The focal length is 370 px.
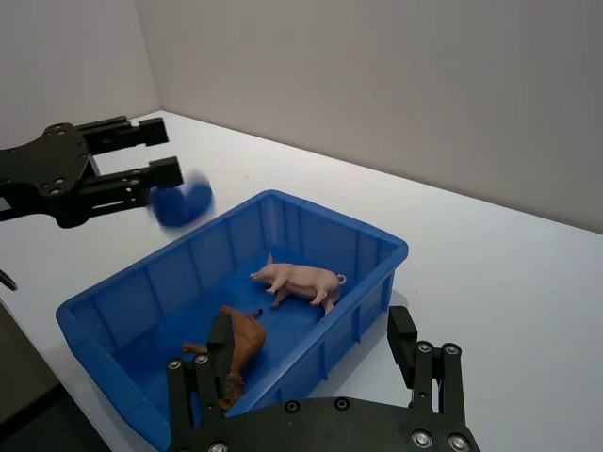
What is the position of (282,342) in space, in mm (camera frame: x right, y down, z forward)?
(-16, 104, 333)

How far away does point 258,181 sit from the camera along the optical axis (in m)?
0.589

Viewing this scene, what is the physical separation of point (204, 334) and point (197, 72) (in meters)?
0.625

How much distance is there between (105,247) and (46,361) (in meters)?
0.171

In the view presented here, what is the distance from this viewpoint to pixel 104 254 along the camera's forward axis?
0.461m

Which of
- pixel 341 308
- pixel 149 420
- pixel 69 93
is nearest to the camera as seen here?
pixel 149 420

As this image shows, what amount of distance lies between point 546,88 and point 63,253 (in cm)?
60.8

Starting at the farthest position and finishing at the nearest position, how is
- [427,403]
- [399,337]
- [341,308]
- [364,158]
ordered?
[364,158], [341,308], [399,337], [427,403]

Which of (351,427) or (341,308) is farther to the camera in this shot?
(341,308)

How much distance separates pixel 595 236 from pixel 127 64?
3.013 ft

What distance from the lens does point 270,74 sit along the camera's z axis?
25.82 inches

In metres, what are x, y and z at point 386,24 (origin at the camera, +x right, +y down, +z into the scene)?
(0.115, -0.269, 0.489)

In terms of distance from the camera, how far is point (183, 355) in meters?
0.327

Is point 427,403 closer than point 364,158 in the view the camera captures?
Yes

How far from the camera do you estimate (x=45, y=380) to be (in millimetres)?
943

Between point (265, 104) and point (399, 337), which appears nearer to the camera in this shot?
point (399, 337)

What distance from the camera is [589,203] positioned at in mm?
439

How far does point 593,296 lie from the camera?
361mm

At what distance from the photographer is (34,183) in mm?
215

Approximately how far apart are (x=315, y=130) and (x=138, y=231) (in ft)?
1.113

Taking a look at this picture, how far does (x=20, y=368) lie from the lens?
0.884 meters

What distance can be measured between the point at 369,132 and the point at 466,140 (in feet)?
0.490

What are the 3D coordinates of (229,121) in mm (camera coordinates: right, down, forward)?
(-152, -226, 799)
